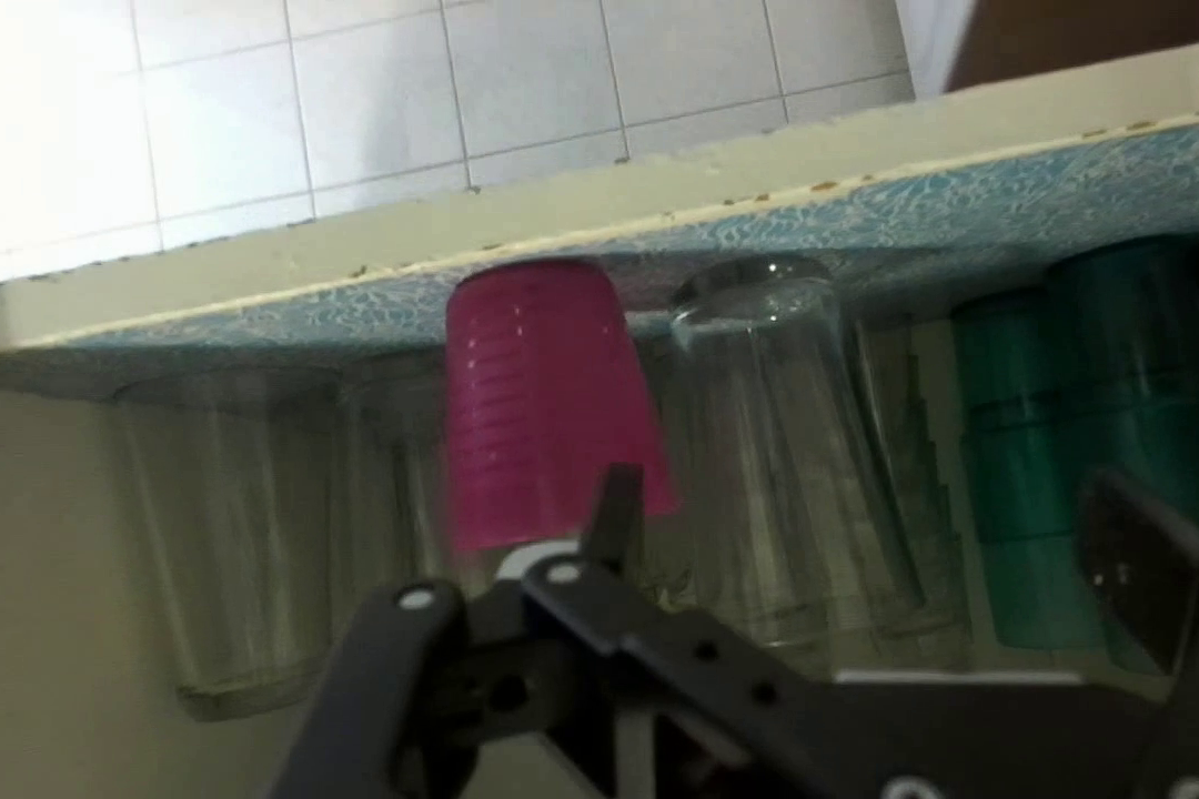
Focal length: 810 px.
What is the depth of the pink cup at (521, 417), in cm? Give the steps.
True size ≈ 6.5 cm
Edges: (447, 434), (647, 389)
Apparent size = sqrt((647 - 447)^2 + (434 - 389)^2) = 205 px
Depth = focal length * true size / apparent size = 810 * 6.5 / 205 = 25.7 cm
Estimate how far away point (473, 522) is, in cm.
23.8
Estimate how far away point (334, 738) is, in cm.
8.4
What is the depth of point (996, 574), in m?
0.47
